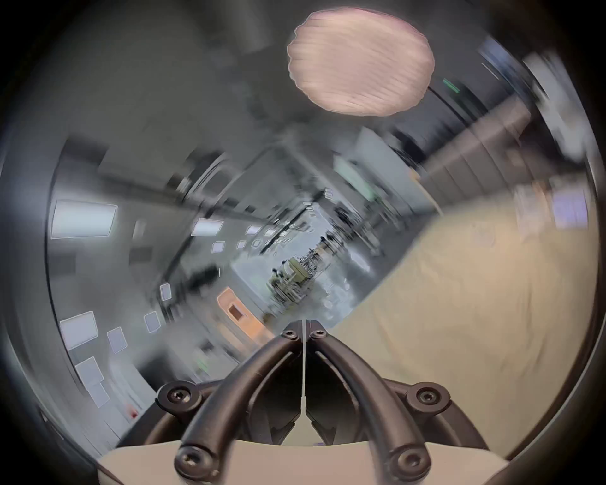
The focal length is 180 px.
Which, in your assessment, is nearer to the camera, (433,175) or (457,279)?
(457,279)

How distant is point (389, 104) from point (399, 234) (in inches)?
101.30

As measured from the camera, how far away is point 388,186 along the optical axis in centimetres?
365.1

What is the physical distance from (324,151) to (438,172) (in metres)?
5.78

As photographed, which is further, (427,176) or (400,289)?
(427,176)

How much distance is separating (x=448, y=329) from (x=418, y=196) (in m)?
3.33

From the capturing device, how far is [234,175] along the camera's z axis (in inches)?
140.48

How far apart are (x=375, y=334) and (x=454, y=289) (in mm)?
400

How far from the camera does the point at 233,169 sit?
11.129ft

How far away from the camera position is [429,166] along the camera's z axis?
2.982 feet

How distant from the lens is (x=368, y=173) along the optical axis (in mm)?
3800

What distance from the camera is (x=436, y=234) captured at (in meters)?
0.91

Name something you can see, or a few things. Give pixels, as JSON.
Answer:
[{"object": "pale round lamp", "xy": [360, 62]}]

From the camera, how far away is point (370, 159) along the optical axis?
11.218ft

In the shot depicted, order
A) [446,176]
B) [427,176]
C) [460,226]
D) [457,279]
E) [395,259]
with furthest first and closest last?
[395,259] > [427,176] > [446,176] > [460,226] > [457,279]

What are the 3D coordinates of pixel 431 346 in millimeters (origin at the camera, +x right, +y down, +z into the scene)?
(395, 319, 399)

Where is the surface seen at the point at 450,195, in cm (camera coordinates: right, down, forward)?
(98.1, -31.8, 91.1)

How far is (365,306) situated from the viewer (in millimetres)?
1021
